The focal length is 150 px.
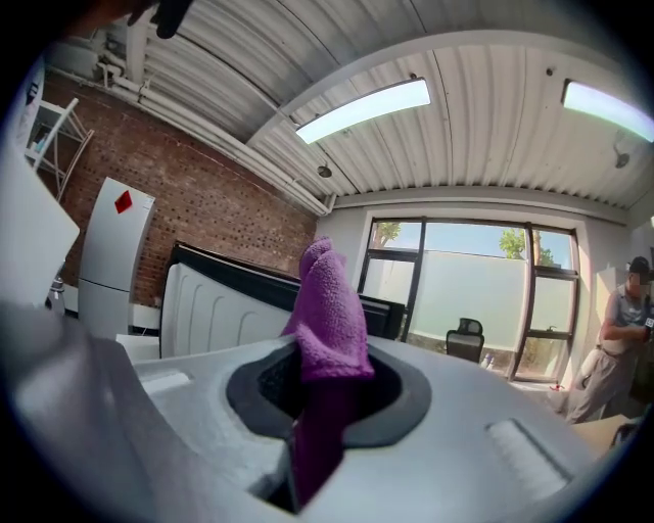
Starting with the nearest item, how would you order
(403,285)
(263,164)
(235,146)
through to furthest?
(235,146) → (263,164) → (403,285)

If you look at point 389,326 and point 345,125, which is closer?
point 389,326

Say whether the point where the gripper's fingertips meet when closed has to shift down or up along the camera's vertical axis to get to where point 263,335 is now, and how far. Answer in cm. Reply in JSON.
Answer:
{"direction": "down", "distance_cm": 2.7}

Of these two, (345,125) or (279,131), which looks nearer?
(345,125)

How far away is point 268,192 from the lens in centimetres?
212.9

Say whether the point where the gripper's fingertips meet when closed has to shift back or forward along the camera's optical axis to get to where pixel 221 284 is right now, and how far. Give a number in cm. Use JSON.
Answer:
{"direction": "forward", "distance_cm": 6.8}

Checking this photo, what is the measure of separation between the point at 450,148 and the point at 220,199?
268.3 cm

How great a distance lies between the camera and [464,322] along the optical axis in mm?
1168

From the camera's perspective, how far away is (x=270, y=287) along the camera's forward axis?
0.143 metres

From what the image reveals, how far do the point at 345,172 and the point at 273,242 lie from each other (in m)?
1.526

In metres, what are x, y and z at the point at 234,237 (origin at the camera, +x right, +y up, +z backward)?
(-1.285, 0.294, -1.859)

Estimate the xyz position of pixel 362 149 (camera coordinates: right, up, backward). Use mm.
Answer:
(375, 1279, -1544)

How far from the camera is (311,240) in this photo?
2.939 metres

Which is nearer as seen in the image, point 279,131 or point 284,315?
point 284,315

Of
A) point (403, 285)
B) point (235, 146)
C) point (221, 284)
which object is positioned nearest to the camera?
point (221, 284)

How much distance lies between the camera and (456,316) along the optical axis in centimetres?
161.7

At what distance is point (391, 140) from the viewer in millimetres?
1283

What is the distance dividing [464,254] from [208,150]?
3.588 metres

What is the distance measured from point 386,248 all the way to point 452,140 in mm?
1679

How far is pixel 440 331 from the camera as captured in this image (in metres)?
1.696

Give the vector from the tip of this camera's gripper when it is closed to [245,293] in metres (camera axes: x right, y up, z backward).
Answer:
(-0.087, 0.014, -0.050)

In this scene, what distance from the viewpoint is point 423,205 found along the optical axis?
1.868 m

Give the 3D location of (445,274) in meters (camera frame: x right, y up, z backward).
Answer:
(1.569, -0.205, -1.803)

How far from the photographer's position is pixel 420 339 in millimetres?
1837

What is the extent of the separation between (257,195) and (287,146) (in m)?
0.807

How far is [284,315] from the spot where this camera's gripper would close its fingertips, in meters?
0.049

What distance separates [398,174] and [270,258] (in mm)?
2207
